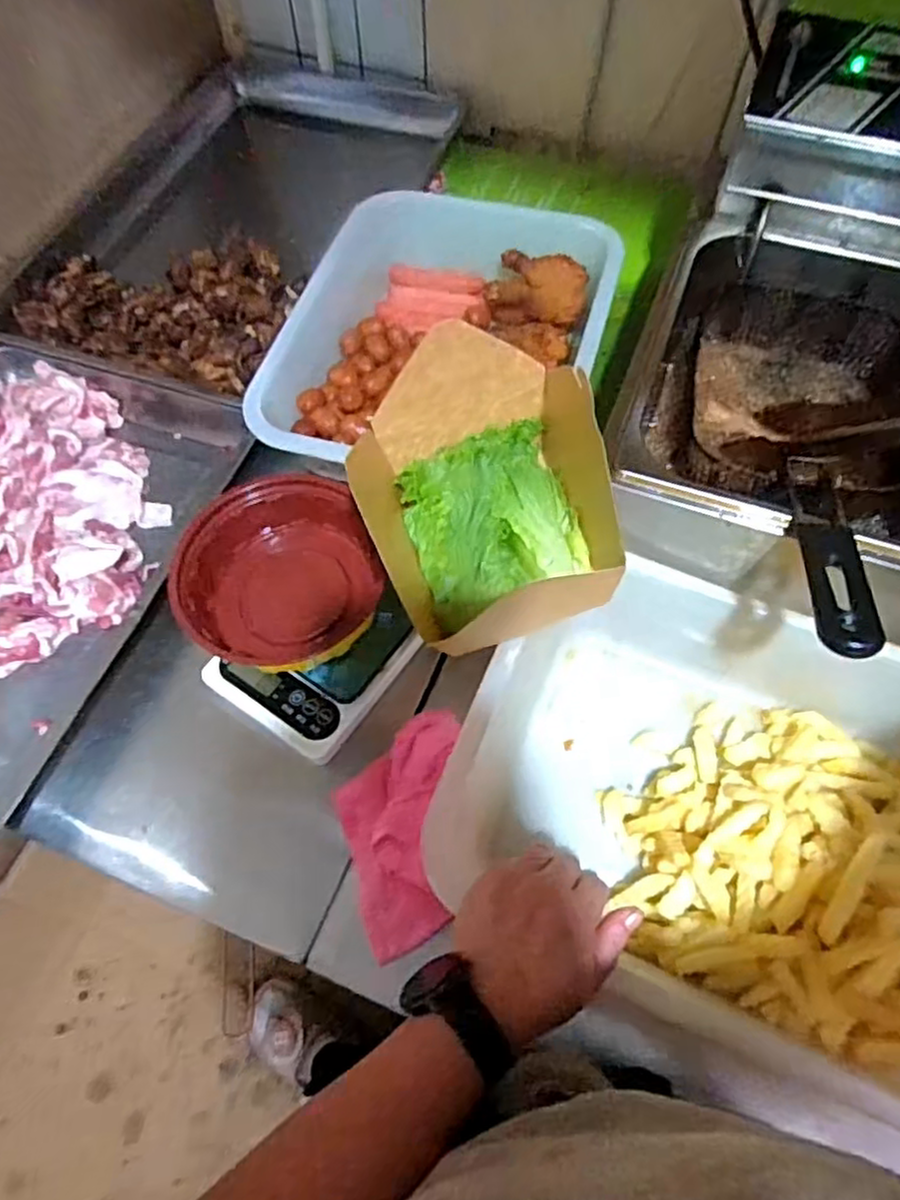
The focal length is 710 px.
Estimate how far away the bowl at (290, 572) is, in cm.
60.8
